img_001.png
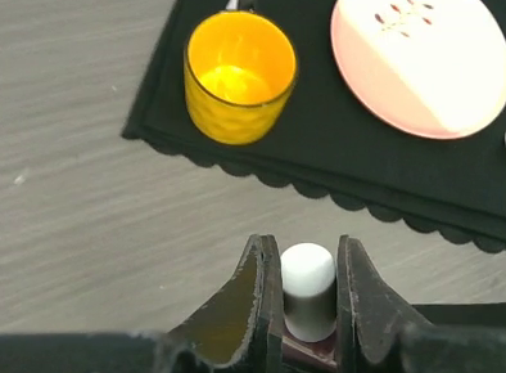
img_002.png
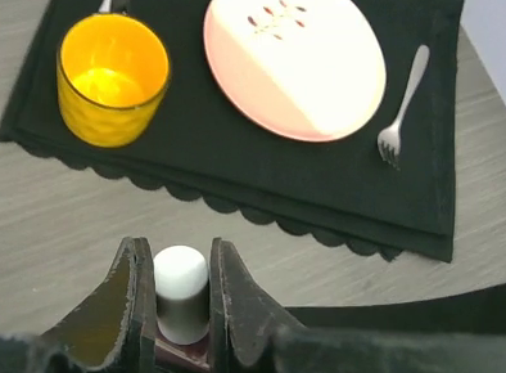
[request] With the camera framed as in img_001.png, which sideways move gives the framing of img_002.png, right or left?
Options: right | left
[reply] right
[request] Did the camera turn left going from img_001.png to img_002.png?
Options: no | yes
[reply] no
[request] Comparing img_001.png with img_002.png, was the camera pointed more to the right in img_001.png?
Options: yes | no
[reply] no
